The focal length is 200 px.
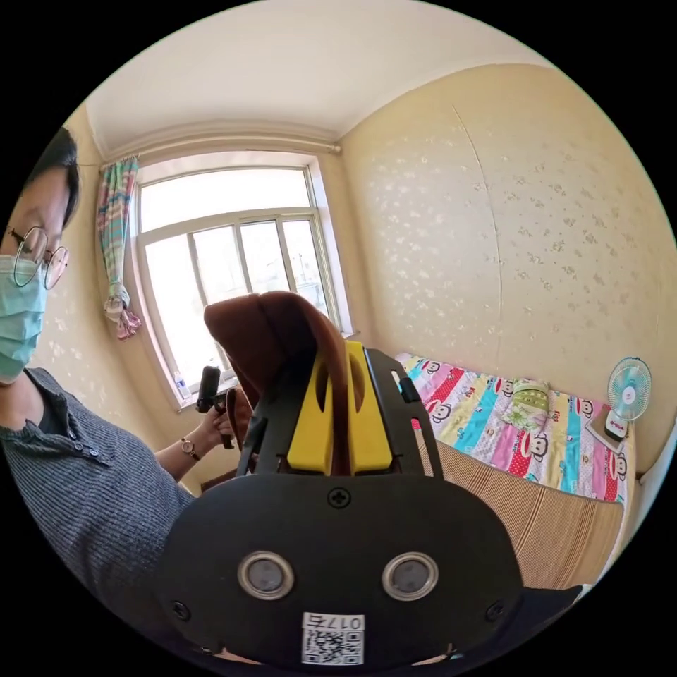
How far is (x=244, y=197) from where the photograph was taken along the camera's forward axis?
174.9 cm

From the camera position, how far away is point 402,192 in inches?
63.77

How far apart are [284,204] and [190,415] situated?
2599mm

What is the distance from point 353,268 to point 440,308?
117.4 centimetres

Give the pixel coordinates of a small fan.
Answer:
[627, 395]

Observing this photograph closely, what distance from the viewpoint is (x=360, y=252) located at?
2.411 metres

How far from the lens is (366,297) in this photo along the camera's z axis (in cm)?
257.2

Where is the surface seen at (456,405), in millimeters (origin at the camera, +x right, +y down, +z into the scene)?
(961, 468, 1370)

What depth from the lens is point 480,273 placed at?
1374 millimetres

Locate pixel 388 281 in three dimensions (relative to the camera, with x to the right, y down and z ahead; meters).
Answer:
(0.629, -0.766, 2.243)

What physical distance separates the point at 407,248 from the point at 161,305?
8.449 feet

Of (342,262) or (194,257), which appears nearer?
(194,257)

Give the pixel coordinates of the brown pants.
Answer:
(265,331)

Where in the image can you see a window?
(225, 269)

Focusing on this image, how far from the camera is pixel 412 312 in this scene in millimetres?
2124

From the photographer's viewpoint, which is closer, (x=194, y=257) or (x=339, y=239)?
(x=194, y=257)

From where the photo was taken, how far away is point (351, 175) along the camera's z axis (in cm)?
198.0

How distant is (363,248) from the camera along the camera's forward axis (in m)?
2.344

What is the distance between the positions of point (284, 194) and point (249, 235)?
2.369 ft
